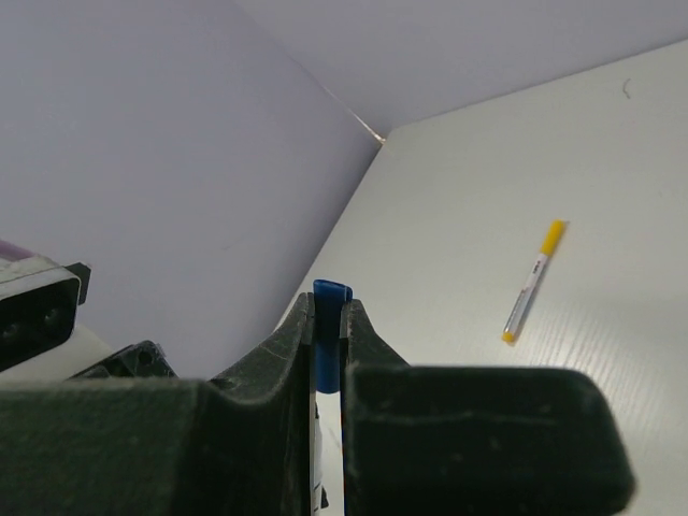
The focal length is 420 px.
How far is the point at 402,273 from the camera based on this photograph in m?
0.601

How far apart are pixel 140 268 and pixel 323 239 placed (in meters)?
0.356

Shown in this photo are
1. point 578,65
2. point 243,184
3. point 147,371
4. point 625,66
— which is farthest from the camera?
point 243,184

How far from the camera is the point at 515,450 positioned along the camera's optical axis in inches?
1.42

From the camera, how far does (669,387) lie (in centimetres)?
30.1

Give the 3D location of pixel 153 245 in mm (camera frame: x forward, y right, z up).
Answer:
(718, -339, 16)

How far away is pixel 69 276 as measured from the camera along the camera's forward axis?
0.196 m

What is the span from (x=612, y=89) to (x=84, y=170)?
0.753 meters

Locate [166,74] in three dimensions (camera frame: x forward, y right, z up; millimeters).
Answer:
(717, -318, 308)

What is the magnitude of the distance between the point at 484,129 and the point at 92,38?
62.8 centimetres

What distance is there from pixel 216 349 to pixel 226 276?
0.137 m

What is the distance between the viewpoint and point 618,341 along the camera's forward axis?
344 mm

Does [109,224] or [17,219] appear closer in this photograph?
[17,219]

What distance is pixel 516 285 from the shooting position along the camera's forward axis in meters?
0.448

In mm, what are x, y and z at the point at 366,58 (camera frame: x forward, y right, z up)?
(746, 25, 348)

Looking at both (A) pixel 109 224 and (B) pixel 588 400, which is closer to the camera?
(B) pixel 588 400

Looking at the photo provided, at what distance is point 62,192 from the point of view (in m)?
0.643

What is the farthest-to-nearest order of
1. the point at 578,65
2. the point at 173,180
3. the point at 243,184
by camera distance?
the point at 243,184
the point at 173,180
the point at 578,65

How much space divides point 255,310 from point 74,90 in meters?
0.468

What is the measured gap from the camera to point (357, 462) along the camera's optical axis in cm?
3.6

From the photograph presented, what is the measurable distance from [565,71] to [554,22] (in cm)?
7.7

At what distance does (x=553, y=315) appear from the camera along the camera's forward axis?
39.9 cm

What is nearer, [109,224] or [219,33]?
[109,224]
